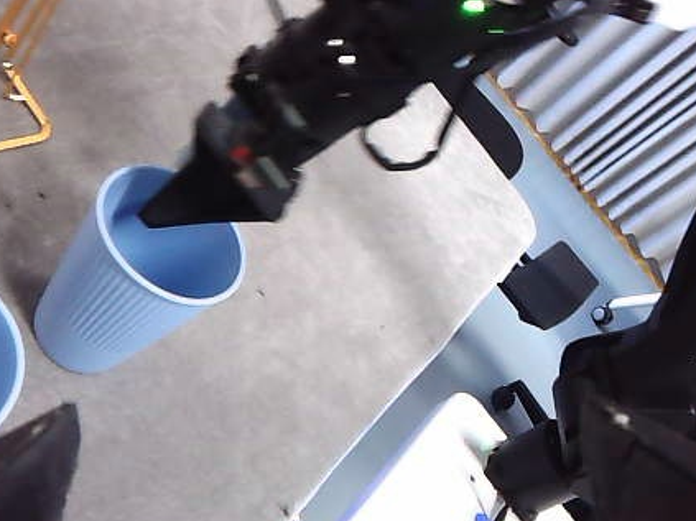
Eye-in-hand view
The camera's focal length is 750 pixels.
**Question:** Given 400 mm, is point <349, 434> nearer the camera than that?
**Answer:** No.

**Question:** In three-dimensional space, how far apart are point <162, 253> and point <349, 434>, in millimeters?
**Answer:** ~202 mm.

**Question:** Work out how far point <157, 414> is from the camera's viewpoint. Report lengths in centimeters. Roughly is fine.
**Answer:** ~44 cm.

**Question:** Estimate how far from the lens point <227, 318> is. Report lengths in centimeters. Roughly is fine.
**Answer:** ~52 cm.

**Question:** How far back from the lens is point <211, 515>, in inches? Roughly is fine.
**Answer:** ~17 in.

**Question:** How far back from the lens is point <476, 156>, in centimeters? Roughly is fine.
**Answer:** ~95 cm.

